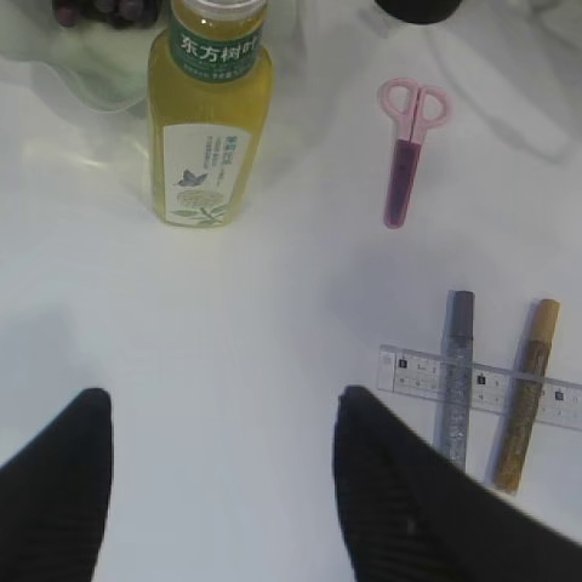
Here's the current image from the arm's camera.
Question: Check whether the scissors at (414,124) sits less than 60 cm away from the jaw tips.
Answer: yes

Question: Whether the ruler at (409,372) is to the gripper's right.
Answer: yes

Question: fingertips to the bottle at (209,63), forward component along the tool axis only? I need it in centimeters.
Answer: 17.4 cm

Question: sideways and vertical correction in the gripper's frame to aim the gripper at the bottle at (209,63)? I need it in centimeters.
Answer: left by 0.6 cm / up by 6.4 cm

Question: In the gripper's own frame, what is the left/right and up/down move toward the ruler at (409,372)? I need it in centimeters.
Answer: right by 12.1 cm / down by 12.5 cm

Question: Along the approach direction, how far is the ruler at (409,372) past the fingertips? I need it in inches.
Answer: 9.2 in

